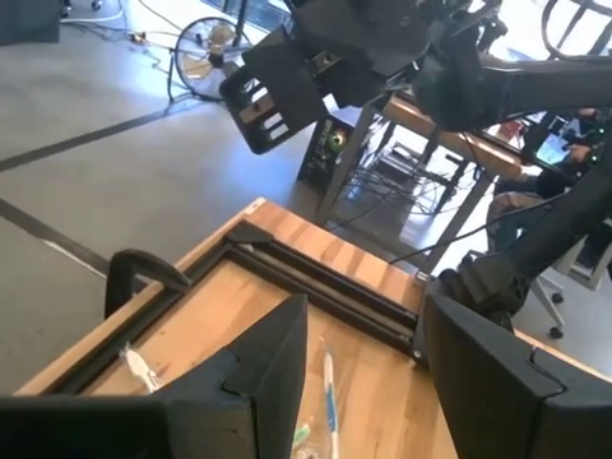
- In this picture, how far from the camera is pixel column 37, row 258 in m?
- 1.60 meters.
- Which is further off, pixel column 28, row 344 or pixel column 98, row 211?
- Pixel column 98, row 211.
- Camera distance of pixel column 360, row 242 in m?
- 2.16 meters.
